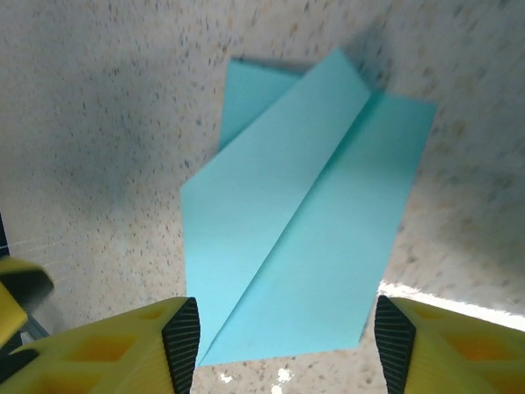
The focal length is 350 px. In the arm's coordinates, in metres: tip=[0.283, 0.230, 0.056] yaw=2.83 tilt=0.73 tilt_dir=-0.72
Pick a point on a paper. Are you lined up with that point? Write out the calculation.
Paper: pixel (241, 200)
Spot straight below the gripper: (369, 258)
Offset right in the image: about -0.055 m
Offset up in the image: about 0.017 m
Image right, in the arm's axes = (cos(yaw), sin(yaw)) = (cos(2.83), sin(2.83)) = (-0.952, 0.307)
Image up, in the arm's axes = (-sin(yaw), cos(yaw)) = (-0.307, -0.952)
Move = offset right * image right + offset up * image up = -0.055 * (-0.952, 0.307) + 0.017 * (-0.307, -0.952) = (0.047, -0.033) m
New position = tip + move = (0.283, 0.230) + (0.047, -0.033) = (0.330, 0.197) m
Length of the move = sqrt(0.047^2 + (-0.033)^2) = 0.057 m
Lined up (within 0.02 m)? 0.057 >= 0.02, so no
